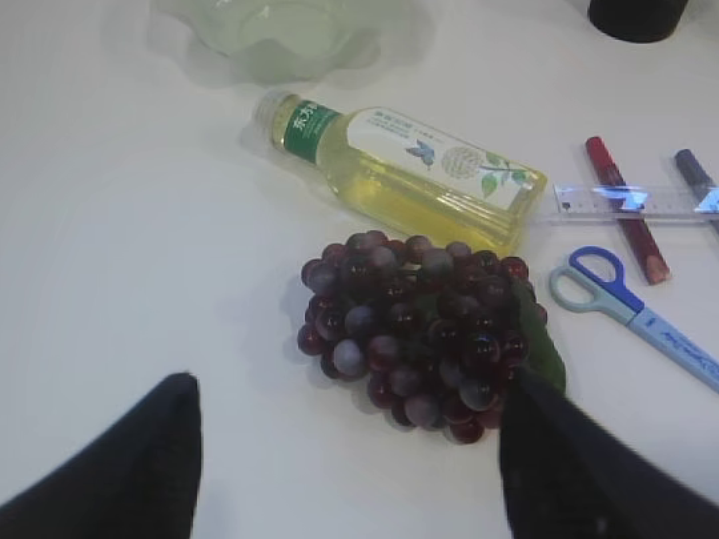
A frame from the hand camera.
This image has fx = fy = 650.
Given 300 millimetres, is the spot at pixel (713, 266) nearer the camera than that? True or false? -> false
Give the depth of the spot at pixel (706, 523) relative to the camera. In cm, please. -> 7.5 centimetres
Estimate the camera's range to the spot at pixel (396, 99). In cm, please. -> 54.0 centimetres
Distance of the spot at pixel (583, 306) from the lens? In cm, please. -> 41.9 centimetres
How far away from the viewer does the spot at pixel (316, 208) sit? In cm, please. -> 46.5 centimetres
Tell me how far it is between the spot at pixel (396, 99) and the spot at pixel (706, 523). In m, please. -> 0.494 metres
